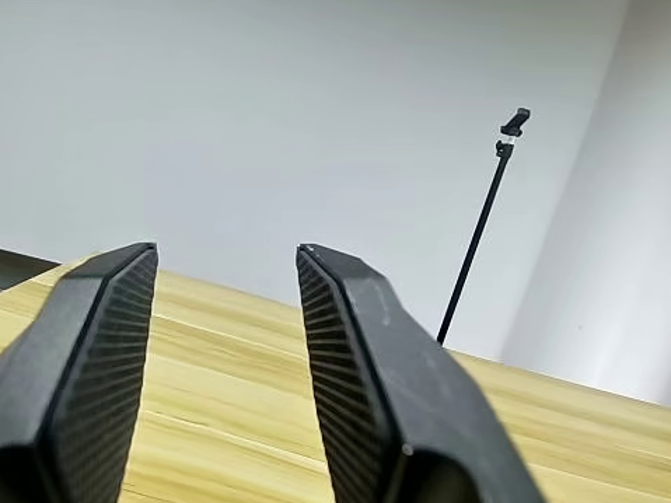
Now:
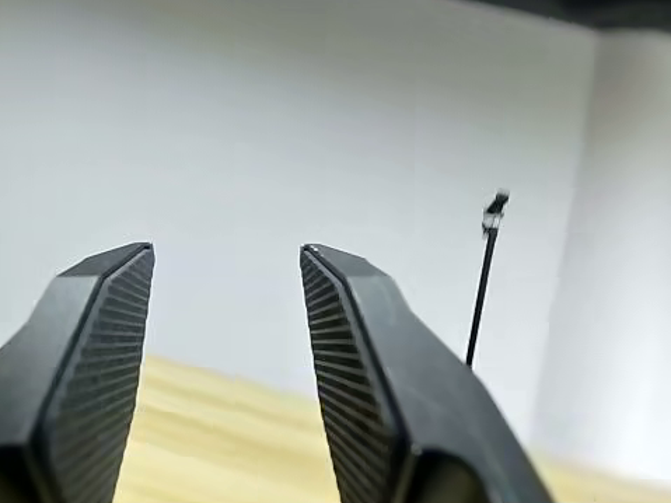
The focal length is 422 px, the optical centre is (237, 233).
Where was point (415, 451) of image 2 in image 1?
on the gripper
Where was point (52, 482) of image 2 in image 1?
on the gripper
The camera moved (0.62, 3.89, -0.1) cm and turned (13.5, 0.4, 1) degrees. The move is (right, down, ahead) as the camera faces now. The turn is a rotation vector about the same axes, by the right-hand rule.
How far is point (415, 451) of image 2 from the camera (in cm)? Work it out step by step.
In image 1: it moves with the camera, so can't triangulate
Estimated depth ≈ 5.0 cm
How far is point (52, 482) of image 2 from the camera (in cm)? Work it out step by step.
In image 1: it moves with the camera, so can't triangulate
Estimated depth ≈ 5.3 cm
